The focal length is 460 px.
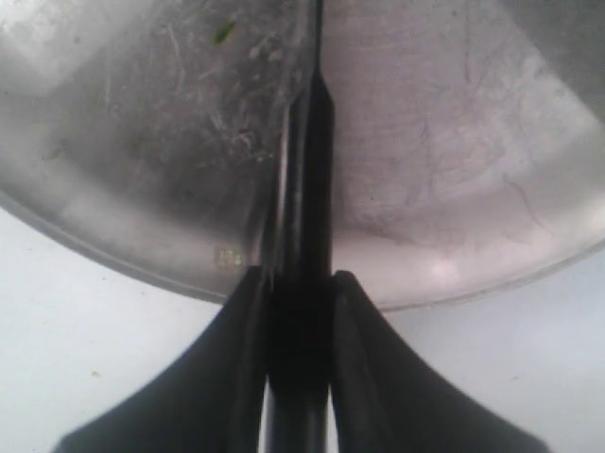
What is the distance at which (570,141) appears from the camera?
0.12 m

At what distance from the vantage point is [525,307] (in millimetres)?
155

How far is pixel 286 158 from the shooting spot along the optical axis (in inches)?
4.57

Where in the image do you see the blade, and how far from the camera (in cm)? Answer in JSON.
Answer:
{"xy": [318, 85], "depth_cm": 11.4}

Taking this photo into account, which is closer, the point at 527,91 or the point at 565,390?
the point at 527,91

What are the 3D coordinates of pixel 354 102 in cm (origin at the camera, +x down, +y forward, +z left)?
(-2.7, 12.1, -1.4)

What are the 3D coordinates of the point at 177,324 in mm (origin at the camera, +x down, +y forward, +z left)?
(38, 151, 40)

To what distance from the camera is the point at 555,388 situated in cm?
16.7

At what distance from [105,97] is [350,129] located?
6.3 centimetres

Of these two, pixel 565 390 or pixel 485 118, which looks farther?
pixel 565 390

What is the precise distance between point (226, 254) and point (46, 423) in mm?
95

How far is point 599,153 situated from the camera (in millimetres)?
122

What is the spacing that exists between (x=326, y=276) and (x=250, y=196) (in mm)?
31

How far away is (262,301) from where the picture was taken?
0.333ft

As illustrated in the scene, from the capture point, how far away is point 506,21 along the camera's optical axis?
0.374 feet

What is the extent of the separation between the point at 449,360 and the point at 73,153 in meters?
0.13

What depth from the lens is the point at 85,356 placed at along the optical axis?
15.3 centimetres
